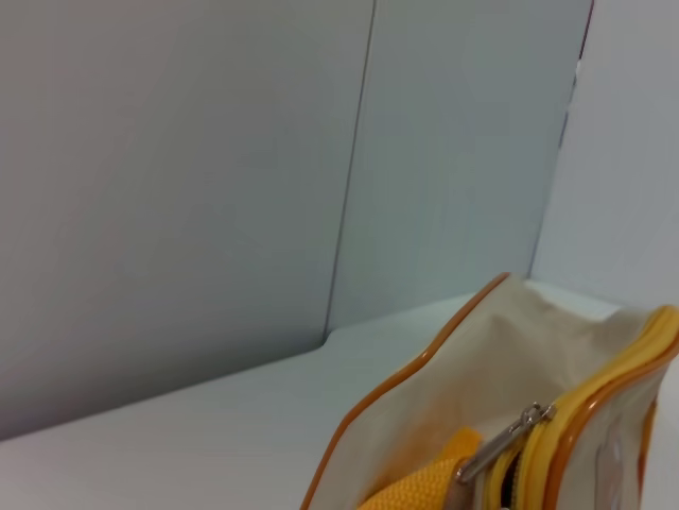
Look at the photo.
[request] Give the 3D distance separating the surface at column 259, row 241 and the surface at column 278, row 388.
(1) 157 mm
(2) 226 mm
(3) 75 mm
(4) 108 mm
[reply] 4
[request] Estimate how far from the lens the surface at column 430, row 282 is.
(1) 2104 mm
(2) 1003 mm
(3) 1453 mm
(4) 693 mm
[reply] 4
[request] Depth of the surface at column 259, row 241 from the viewer?
(1) 481 mm
(2) 807 mm
[reply] 1
[request] What's the range from the camera to the surface at column 218, row 183?
(1) 436 mm
(2) 245 mm
[reply] 1
[request] For this image, determine the depth of the surface at column 278, row 388.
(1) 830 mm
(2) 455 mm
[reply] 2
